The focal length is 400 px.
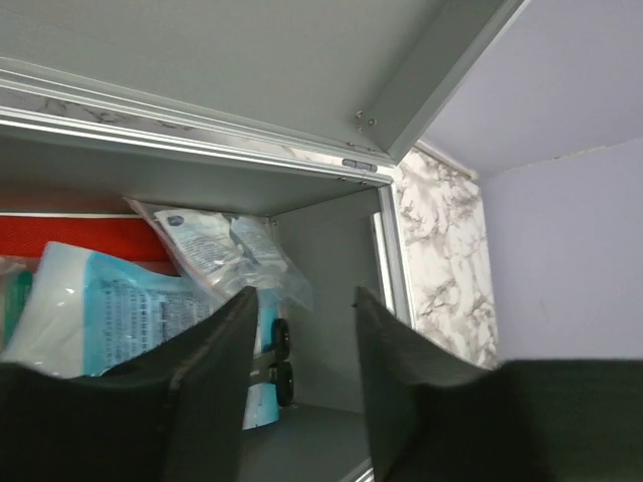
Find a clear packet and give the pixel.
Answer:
(215, 246)

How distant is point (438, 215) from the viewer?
59.2 centimetres

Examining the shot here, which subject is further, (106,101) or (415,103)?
(415,103)

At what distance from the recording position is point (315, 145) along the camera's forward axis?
19.6 cm

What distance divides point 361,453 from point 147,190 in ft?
0.575

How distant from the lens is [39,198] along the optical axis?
0.549ft

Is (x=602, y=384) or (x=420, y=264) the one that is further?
(x=420, y=264)

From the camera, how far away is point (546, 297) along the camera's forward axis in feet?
2.316

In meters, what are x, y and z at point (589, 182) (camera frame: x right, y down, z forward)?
(0.462, -0.111, 0.681)

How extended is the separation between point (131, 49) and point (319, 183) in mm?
112

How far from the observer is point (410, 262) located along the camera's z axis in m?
0.503

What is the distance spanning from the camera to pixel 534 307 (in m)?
0.715

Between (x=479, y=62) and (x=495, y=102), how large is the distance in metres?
0.325

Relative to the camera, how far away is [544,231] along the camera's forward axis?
72.0 centimetres

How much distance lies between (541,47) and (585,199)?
39.5 centimetres

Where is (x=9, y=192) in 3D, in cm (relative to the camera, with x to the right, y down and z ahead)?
(-12.4, -2.1, 15.3)

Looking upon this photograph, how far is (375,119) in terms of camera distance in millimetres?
246

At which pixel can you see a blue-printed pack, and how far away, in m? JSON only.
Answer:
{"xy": [110, 311], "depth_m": 0.167}

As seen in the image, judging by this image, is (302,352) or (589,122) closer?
(302,352)
